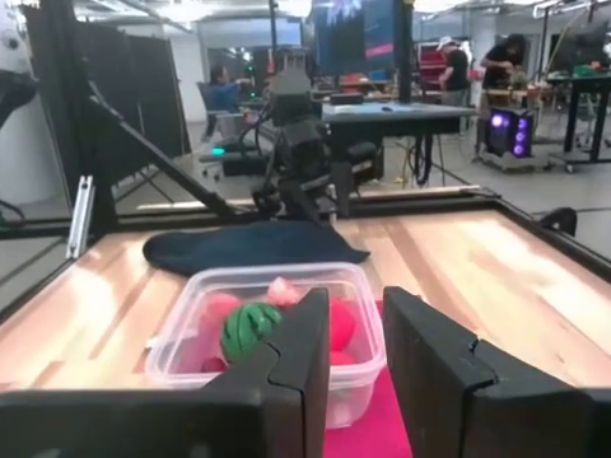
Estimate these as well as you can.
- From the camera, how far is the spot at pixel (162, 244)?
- 0.6 m
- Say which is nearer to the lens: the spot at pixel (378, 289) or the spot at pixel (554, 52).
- the spot at pixel (378, 289)
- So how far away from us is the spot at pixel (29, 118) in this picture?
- 3.3 m
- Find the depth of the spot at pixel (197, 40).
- 4.0 m
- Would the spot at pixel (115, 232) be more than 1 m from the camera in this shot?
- nope
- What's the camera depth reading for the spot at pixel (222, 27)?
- 4.0 m
